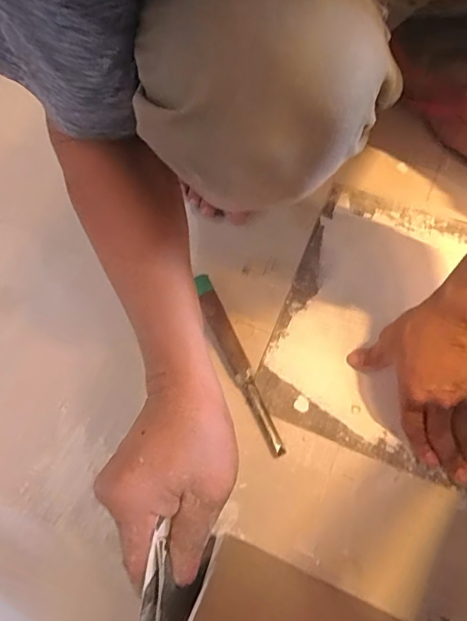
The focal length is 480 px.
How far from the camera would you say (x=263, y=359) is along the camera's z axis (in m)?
0.512

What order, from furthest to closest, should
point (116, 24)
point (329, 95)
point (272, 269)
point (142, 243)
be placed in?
point (272, 269), point (142, 243), point (116, 24), point (329, 95)

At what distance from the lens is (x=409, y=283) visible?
53.7 cm

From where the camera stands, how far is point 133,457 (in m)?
0.289

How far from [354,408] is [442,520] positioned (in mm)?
127

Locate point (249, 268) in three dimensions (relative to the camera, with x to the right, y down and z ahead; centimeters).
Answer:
(1.8, -5.0, 55.3)

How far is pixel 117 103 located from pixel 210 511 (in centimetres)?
26.5

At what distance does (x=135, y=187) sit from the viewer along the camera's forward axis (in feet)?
1.207

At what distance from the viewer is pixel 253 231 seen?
0.570 metres

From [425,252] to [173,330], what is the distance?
349mm

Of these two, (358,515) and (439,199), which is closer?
(358,515)

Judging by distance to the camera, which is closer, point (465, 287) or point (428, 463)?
point (465, 287)

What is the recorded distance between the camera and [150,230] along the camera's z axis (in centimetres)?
36.4

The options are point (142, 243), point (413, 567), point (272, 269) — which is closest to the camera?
point (142, 243)

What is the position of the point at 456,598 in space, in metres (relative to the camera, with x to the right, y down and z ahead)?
(0.198, 0.255, 0.437)

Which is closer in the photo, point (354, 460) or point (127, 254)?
point (127, 254)

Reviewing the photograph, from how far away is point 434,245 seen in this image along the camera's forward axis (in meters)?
0.552

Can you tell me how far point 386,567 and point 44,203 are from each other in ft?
1.946

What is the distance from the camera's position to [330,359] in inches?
20.13

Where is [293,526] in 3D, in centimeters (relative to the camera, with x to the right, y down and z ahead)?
(5.6, 20.1, 45.8)

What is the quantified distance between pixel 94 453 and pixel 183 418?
0.229 m

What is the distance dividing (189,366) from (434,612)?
1.071ft

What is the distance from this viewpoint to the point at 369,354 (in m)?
0.487
